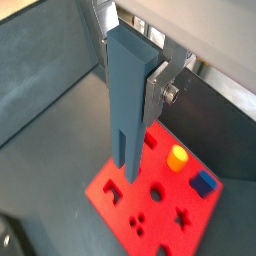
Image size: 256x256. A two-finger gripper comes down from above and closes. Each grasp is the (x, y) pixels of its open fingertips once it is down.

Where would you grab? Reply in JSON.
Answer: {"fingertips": [[166, 151], [184, 170]]}

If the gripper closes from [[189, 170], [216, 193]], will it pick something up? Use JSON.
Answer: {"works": true}

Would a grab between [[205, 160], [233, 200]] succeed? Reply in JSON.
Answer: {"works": false, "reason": "misses"}

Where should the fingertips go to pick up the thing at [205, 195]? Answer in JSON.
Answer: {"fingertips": [[183, 183], [219, 186]]}

